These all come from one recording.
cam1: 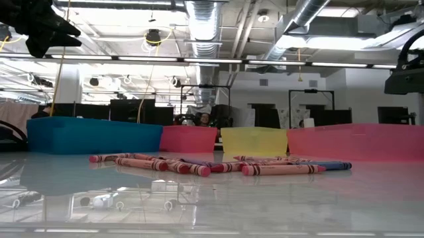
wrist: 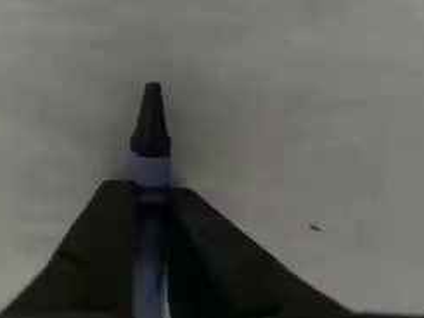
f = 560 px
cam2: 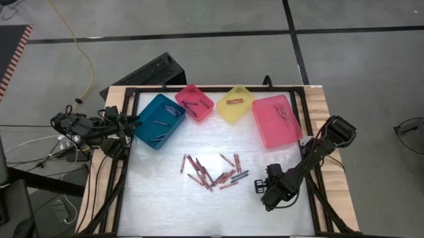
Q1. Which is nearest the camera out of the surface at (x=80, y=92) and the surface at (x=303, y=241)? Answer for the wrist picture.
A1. The surface at (x=80, y=92)

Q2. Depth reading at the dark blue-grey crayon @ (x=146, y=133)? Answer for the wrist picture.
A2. 9.3 cm

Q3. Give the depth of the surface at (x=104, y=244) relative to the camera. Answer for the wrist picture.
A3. 7.7 cm

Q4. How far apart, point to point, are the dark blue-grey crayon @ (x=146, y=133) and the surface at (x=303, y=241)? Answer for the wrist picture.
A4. 3.6 cm

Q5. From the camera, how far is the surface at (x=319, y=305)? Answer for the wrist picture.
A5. 7.2 cm

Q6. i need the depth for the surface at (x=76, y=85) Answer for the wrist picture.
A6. 8.8 cm

